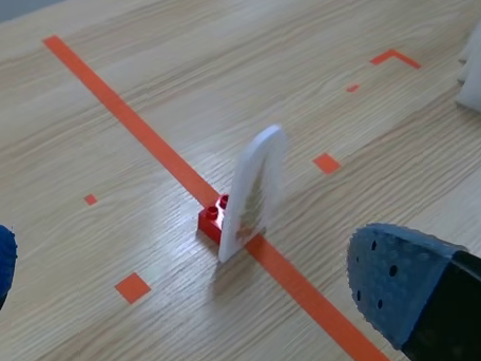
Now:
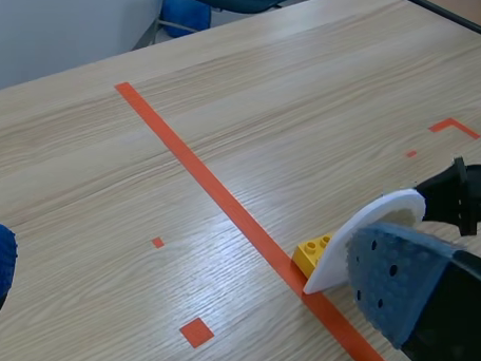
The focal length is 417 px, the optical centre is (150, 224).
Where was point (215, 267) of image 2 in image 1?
[151, 220]
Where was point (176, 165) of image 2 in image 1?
[108, 118]
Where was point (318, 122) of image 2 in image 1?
[257, 63]
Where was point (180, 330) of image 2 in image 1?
[116, 287]
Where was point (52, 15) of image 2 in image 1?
out of view
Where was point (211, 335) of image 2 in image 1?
[148, 289]
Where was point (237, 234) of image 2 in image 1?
[174, 184]
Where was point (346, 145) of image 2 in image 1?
[286, 84]
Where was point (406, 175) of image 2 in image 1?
[347, 110]
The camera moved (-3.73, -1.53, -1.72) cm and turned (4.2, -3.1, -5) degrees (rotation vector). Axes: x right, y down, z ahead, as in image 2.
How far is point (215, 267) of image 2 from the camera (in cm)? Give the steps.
Match in image 1: (151, 220)
Lens distortion: small
With the camera's turn undone = (151, 220) rotated by (-4.2, 3.1, 5) degrees = (173, 252)
Shift in x = 173 - 215 = -42 px
Pixels from centre = 173 - 150 = 23 px
Depth = (focal length × move right - pixels from centre × move ahead) / shift = (417 × (-3.73) - 23 × (-1.72)) / (-42) = (-1555.41 - (-39.56)) / (-42) = -1515.85 / (-42) = 36.1 cm
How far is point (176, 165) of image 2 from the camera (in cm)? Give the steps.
Match in image 1: (108, 118)
Lens distortion: small
With the camera's turn undone = (108, 118) rotated by (-4.2, 3.1, 5) degrees = (139, 148)
Shift in x = 139 - 176 = -37 px
Pixels from centre = 139 - 150 = -11 px
Depth = (focal length × move right - pixels from centre × move ahead) / shift = (417 × (-3.73) - (-11) × (-1.72)) / (-37) = (-1555.41 - 18.92) / (-37) = -1574.33 / (-37) = 42.5 cm
